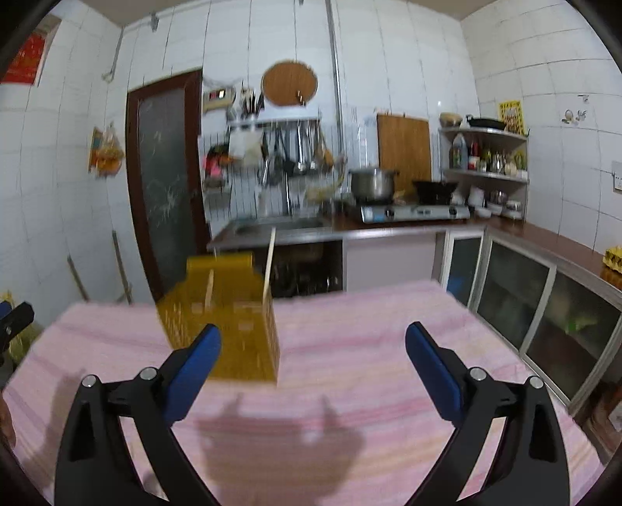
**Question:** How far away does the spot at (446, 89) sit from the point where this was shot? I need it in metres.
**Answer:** 1.4 meters

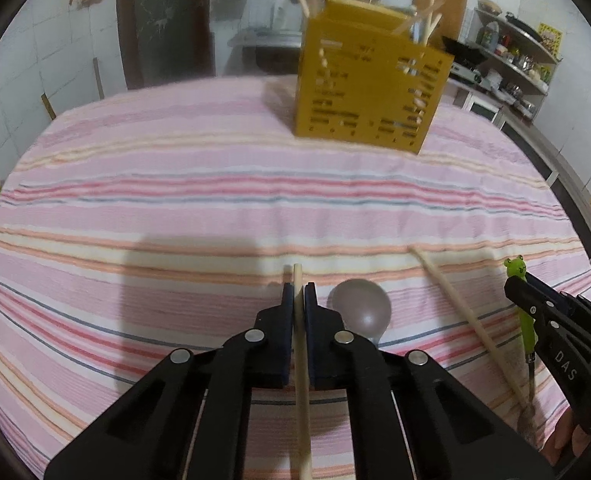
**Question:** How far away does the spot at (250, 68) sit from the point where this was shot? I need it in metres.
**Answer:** 0.8 meters

